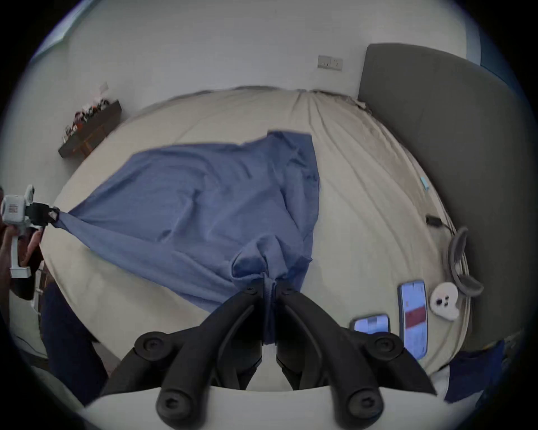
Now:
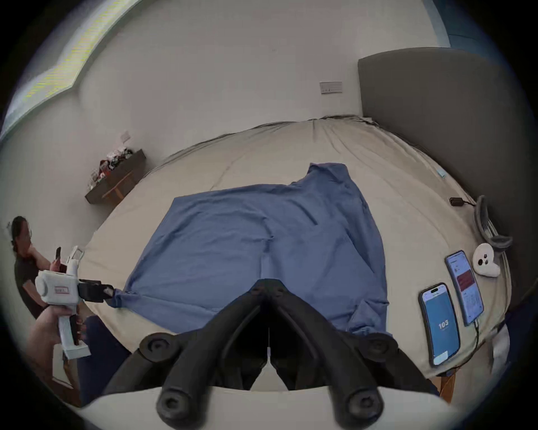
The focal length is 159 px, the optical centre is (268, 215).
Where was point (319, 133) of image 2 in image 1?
[301, 105]
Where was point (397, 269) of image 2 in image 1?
[332, 283]
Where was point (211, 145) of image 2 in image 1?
[186, 101]
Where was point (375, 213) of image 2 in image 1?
[328, 207]
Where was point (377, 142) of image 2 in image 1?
[361, 128]
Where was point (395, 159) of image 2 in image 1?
[375, 151]
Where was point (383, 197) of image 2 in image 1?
[344, 189]
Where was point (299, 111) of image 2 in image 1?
[288, 79]
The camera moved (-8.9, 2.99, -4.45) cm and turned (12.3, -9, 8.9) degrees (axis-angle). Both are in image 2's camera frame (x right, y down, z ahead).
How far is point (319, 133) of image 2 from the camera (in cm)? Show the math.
Same point in image 1: (301, 105)
Lens distortion: too large to triangulate
Estimated depth ≈ 79.5 cm
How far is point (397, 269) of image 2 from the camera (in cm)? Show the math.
Same point in image 1: (332, 283)
Lens distortion: too large to triangulate
Estimated depth ≈ 22.1 cm
